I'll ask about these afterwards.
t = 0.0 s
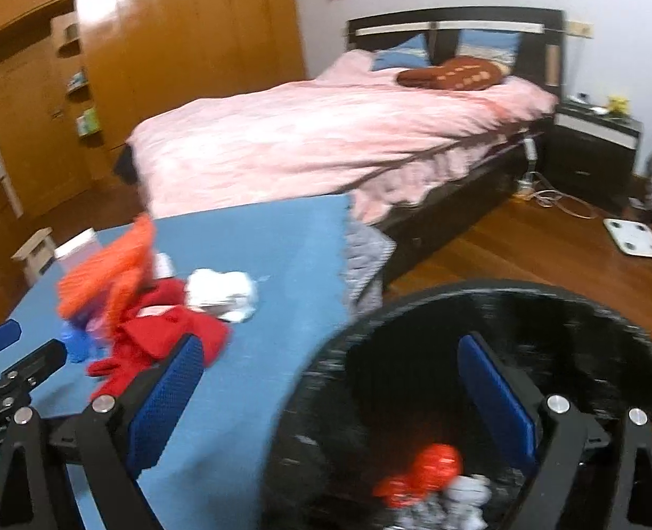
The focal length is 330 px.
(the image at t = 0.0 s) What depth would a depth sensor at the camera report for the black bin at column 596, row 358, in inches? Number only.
8.7

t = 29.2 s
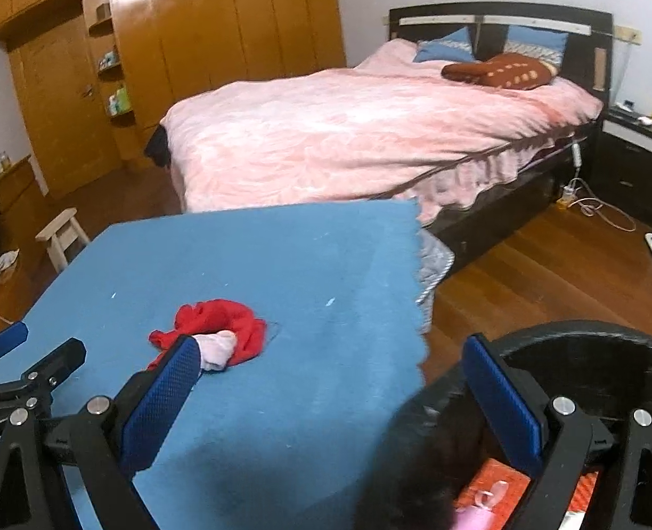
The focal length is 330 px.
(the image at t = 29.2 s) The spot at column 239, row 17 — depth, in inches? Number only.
91.8

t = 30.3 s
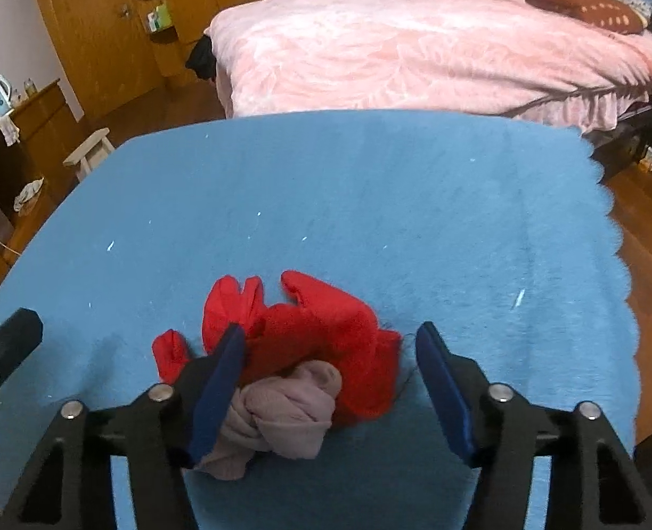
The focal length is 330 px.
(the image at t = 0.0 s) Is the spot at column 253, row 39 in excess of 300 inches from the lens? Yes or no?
No.

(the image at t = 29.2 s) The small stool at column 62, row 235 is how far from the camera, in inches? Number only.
55.8

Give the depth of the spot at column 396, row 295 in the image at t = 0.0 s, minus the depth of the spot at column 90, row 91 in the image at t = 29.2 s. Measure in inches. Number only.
-51.2

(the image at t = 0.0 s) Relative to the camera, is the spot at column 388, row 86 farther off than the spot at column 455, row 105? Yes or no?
Yes.

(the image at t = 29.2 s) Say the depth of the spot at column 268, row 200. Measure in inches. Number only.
24.2

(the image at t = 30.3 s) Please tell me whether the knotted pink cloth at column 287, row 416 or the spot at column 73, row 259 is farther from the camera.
spot at column 73, row 259

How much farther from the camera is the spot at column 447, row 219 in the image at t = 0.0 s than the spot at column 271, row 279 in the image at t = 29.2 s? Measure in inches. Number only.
29.4

